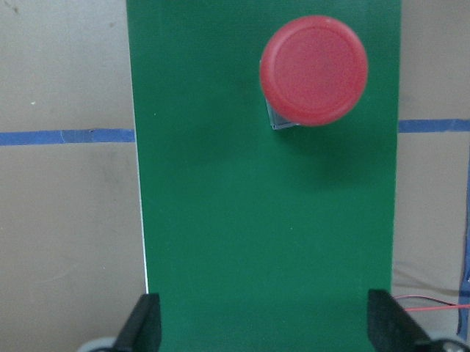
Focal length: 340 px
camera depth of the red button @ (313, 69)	12.7 cm
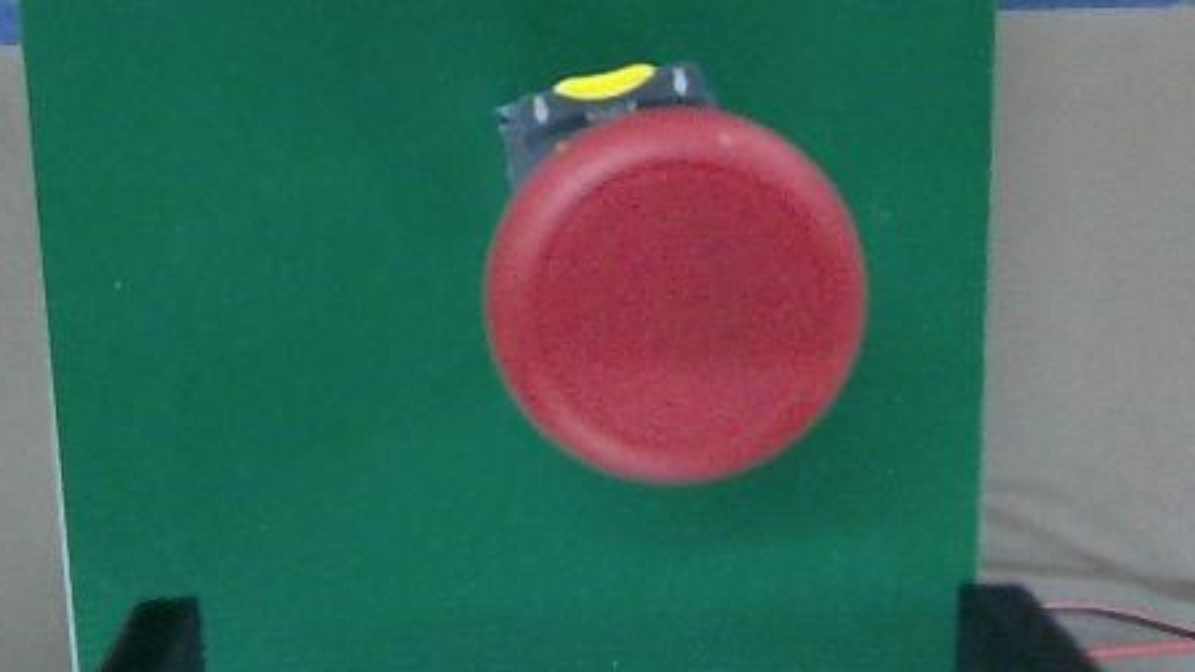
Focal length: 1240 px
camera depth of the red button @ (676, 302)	15.2 cm
